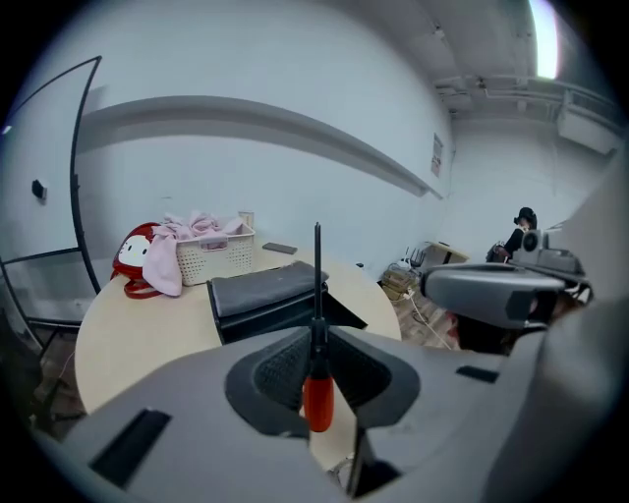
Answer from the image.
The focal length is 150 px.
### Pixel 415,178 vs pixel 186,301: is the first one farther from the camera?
Yes

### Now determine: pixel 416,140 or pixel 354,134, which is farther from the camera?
Pixel 416,140

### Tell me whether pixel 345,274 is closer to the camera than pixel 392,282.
Yes

